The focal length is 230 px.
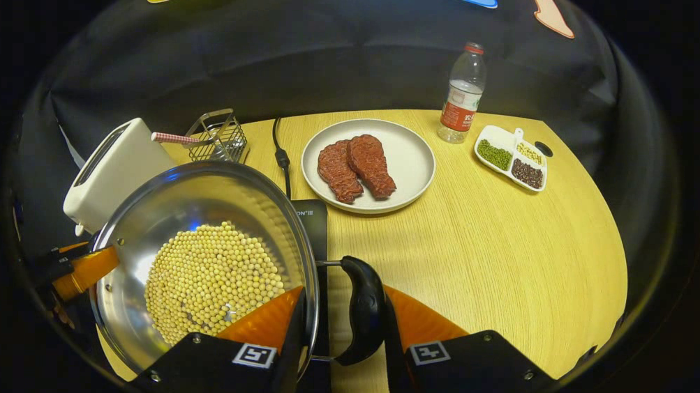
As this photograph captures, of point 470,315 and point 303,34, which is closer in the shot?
point 470,315

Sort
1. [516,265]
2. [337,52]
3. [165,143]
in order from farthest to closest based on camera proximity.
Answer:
1. [165,143]
2. [337,52]
3. [516,265]

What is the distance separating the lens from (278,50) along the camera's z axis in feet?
1.082

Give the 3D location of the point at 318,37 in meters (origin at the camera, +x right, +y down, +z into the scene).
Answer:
(-0.053, -0.343, 0.319)

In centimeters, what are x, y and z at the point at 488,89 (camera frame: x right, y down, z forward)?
(34.1, -29.5, 41.1)

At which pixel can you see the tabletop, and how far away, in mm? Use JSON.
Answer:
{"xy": [504, 242], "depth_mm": 258}

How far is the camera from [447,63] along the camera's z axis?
37.0 cm

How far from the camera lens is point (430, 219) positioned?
294 mm

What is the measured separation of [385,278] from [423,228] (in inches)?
3.65

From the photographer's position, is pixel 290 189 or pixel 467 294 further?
pixel 290 189

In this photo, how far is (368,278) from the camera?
119 millimetres

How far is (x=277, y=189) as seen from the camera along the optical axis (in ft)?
0.537

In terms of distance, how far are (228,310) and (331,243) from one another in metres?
0.157

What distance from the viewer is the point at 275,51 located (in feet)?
1.081

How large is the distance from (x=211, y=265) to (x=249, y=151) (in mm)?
280

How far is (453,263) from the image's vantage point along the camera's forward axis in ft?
0.820

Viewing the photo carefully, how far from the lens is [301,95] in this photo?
429 millimetres

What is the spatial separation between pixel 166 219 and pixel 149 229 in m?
0.030
